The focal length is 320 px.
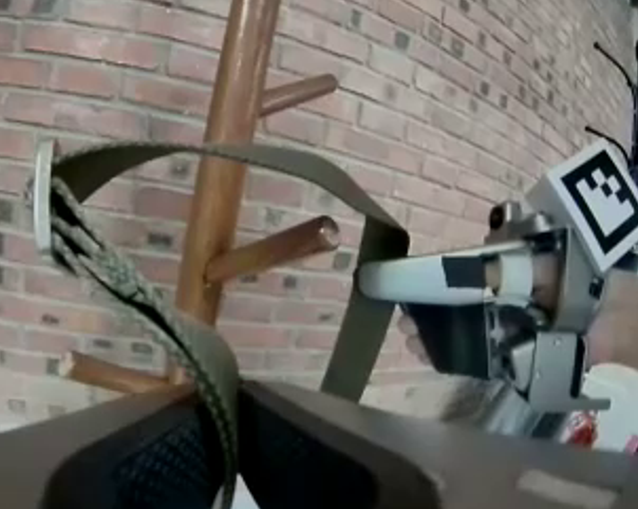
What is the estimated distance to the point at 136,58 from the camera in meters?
0.38

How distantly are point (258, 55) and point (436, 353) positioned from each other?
0.786ft

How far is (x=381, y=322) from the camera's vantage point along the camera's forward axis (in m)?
0.24

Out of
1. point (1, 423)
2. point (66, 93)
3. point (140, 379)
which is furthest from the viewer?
point (1, 423)

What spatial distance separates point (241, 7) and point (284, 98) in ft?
0.22

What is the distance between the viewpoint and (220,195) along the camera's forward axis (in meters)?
0.19

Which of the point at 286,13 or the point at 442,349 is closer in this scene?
the point at 442,349

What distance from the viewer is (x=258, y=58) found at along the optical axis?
0.573 feet

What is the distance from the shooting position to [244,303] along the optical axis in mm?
593

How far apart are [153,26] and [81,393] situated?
2.293ft

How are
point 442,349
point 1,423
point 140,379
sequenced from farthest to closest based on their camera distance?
point 1,423
point 442,349
point 140,379

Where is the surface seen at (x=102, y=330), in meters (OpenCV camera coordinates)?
(-0.381, 0.147, 0.479)

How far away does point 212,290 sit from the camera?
0.20 meters

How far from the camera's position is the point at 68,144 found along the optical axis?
0.37 meters

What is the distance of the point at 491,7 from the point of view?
683 mm

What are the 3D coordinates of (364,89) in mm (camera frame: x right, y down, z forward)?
(98, -313, 578)

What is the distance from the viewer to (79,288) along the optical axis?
17.32 inches

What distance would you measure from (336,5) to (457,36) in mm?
326

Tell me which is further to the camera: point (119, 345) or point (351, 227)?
point (351, 227)

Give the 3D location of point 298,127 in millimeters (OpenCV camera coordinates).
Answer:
(-29, -225, 541)

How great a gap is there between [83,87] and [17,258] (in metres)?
0.31

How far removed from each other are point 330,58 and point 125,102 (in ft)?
1.22

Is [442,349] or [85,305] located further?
[85,305]
